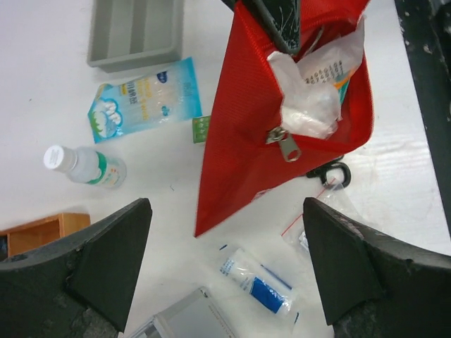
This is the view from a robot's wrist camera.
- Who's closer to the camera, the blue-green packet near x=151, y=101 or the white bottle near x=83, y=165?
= white bottle
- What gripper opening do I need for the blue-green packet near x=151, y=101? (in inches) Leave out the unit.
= 3
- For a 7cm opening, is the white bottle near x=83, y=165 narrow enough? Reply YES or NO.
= YES
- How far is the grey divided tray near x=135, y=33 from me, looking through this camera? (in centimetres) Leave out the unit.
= 40
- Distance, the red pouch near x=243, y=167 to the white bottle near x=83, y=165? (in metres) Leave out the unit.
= 0.25
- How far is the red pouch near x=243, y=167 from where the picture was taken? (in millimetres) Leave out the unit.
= 142
